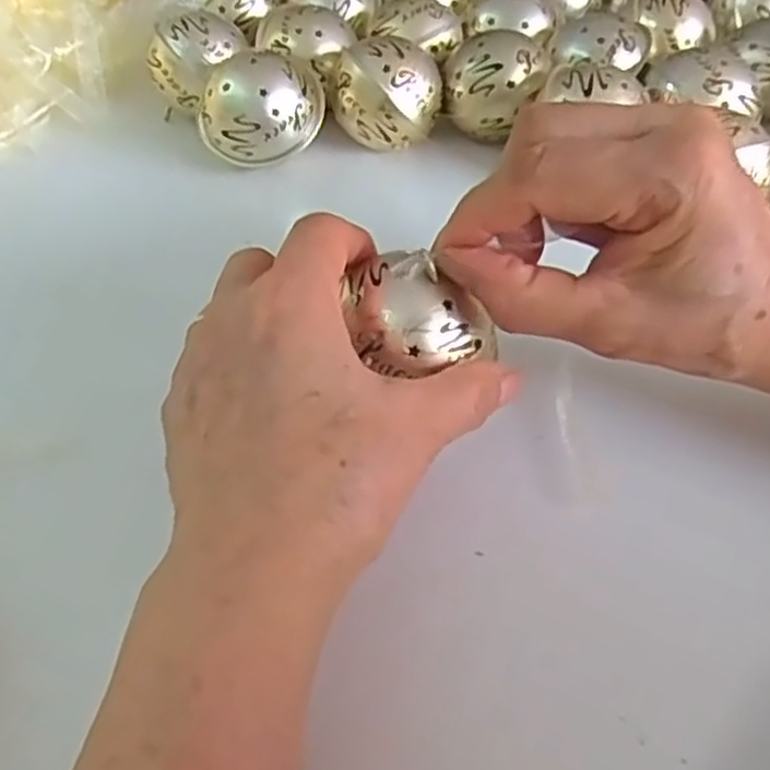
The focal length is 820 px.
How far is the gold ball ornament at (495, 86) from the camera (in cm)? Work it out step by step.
Endpoints: (497, 30), (497, 143)
Actual span: about 5.7 cm
Apparent span = 143 - 30 = 113 px
Depth = focal length * actual span / apparent span = 820 * 5.7 / 113 = 41.4 cm
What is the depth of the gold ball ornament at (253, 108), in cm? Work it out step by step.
Endpoints: (199, 108), (325, 108)
Actual span: about 6.1 cm
Apparent span = 325 - 199 = 126 px
Depth = focal length * actual span / apparent span = 820 * 6.1 / 126 = 39.7 cm
